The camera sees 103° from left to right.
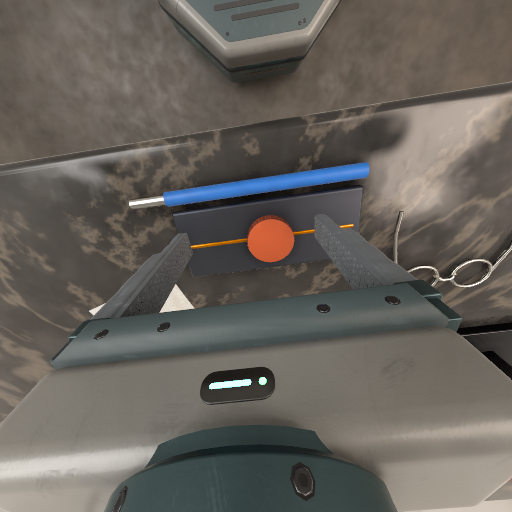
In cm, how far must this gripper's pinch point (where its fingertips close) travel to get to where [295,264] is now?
9.8

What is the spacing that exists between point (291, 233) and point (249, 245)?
0.050m

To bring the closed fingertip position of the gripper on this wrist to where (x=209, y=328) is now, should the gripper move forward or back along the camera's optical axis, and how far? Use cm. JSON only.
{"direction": "back", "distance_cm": 13.7}

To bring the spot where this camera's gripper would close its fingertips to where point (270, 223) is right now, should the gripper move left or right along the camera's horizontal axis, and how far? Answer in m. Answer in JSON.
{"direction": "right", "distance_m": 0.021}

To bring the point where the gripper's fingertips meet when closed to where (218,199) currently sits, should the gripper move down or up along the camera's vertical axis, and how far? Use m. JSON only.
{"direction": "up", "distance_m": 0.044}

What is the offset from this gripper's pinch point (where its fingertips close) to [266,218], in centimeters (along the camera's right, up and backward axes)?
(1.6, 1.9, -1.4)

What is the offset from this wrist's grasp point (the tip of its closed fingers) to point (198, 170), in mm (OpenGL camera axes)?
(-58, 72, -13)

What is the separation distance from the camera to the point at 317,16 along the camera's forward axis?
0.504 metres

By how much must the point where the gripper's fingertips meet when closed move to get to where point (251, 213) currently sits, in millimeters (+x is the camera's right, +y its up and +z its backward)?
(-1, 27, -24)

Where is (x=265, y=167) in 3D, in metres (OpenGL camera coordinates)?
(0.010, 0.097, -0.220)

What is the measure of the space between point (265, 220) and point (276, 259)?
5.0 centimetres

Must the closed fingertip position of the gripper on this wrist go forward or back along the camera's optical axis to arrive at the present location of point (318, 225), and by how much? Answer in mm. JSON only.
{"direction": "back", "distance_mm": 20}

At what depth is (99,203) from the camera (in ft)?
0.769

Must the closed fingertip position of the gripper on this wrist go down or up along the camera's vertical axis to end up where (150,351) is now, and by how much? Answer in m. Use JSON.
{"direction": "down", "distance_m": 0.053}

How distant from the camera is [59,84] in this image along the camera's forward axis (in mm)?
754

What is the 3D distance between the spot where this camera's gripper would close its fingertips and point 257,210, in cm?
3.8

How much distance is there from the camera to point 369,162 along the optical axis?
0.220 m

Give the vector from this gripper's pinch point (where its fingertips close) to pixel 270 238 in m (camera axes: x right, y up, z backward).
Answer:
(0.021, -0.002, -0.022)

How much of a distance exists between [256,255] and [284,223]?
1.96 inches

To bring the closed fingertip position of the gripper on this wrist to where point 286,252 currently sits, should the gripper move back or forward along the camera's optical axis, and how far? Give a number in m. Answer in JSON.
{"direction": "forward", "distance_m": 0.030}
